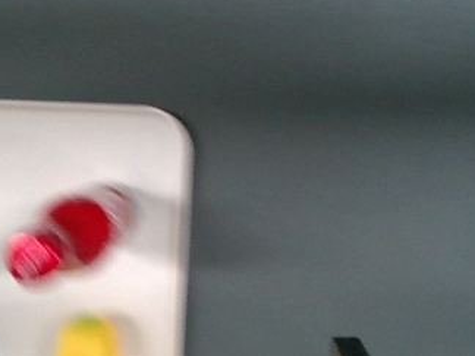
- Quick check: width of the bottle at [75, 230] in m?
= 0.048
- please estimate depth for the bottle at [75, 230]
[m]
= 0.376
